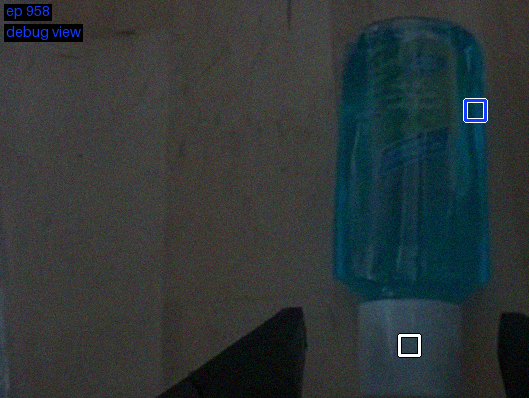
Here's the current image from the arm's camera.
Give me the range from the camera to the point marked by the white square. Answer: About 108 mm.
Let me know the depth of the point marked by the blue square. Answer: Looks like 123 mm.
